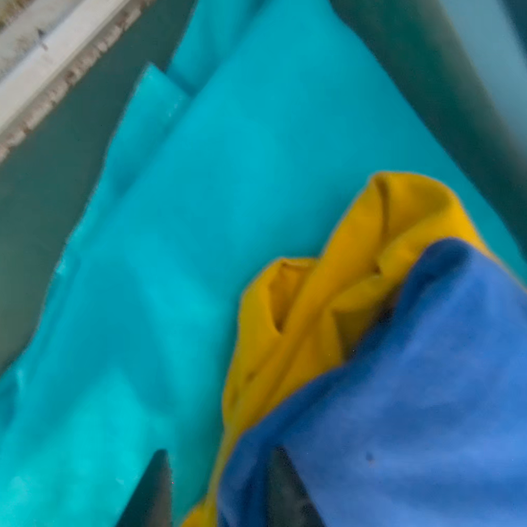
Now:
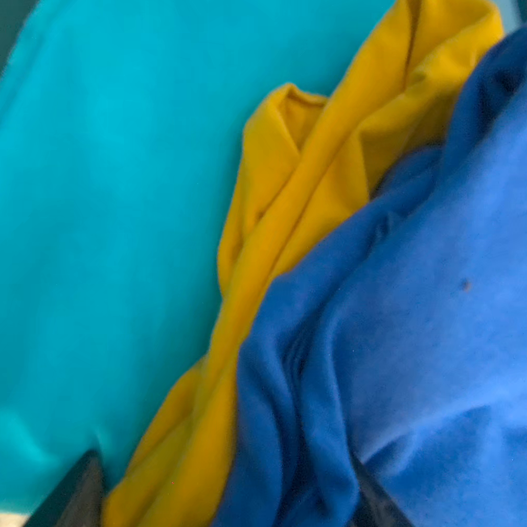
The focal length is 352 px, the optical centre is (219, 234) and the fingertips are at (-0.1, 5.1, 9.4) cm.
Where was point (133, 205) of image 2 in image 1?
[171, 362]
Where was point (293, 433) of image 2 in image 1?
out of view
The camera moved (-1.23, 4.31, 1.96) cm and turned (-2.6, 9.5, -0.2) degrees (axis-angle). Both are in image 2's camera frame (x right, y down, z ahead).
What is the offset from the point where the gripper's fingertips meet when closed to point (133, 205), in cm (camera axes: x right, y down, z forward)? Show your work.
Same point in image 1: (171, 362)
Lens distortion: small
With the camera's turn undone = (171, 362) rotated by (2.6, -9.5, 0.2) degrees = (110, 348)
Disparity in y = 348 - 205 = 143 px
Pixels from centre = 348 - 234 = 114 px
Depth = (focal length * move down - pixels from centre * move ahead) / disparity = (352 * 4.31 - 114 * 1.96) / 143 = (1517.12 - 223.44) / 143 = 1293.68 / 143 = 9.0 cm
Right of the camera = (x - centre x) * depth / focal length = (133 - 219) * 9.0 / 352 = -2.2 cm
Down from the camera = (y - centre y) * depth / focal length = (205 - 234) * 9.0 / 352 = -0.7 cm
Offset = (right, down, depth) - fingertips = (-2.2, -0.7, 9.0) - (-0.1, 5.1, 9.4) = (-2.1, -5.8, -0.4) cm
Would closing now pinch that exact spot? no
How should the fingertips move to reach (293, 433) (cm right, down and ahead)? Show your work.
Same point in image 1: out of view, so can't triangulate
Depth by eye ≈ 8.2 cm
Right of the camera ≈ 1.7 cm
Down from the camera ≈ 4.3 cm
Offset = (right, down, depth) - fingertips = (1.7, 4.3, 8.2) - (-0.1, 5.1, 9.4) = (1.8, -0.8, -1.2) cm
Would closing now pinch that exact spot? maybe
